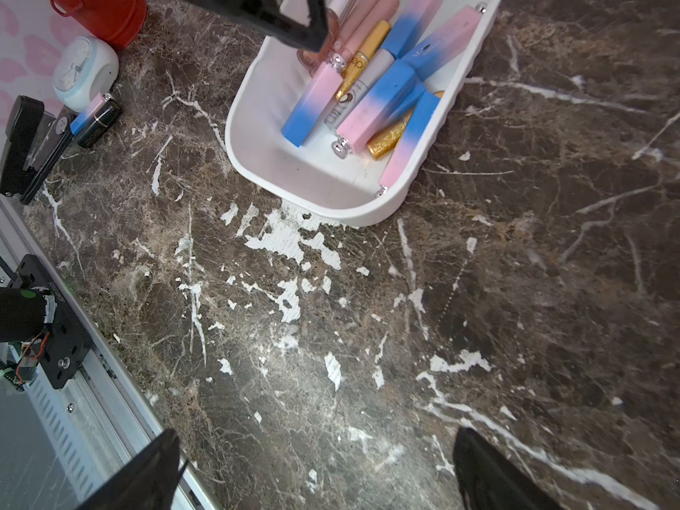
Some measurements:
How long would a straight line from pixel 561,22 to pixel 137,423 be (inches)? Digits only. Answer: 20.5
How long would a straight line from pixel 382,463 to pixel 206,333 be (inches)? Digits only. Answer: 7.7
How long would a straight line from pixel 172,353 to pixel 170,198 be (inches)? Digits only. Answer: 6.7
